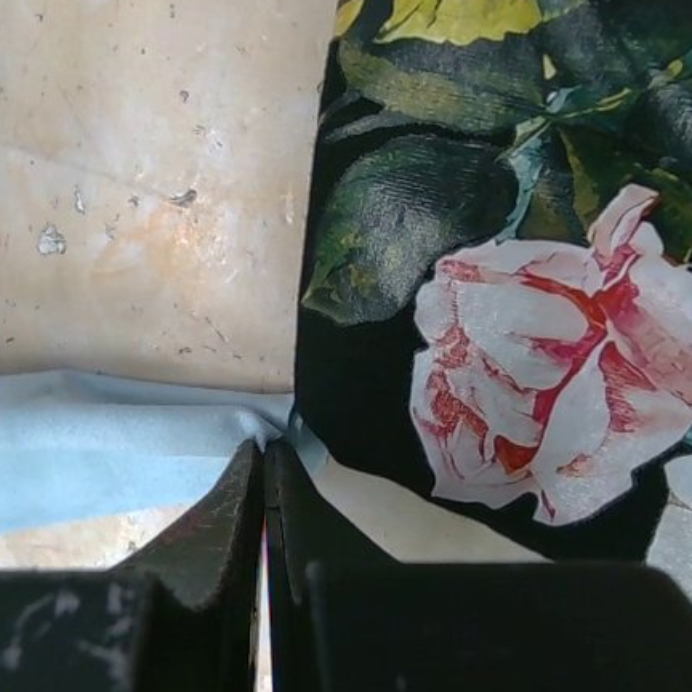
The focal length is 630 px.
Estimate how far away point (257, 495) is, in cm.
10.9
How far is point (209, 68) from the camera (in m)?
0.139
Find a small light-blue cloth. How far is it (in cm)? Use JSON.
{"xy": [63, 446], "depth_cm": 17.0}
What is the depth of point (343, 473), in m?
0.152
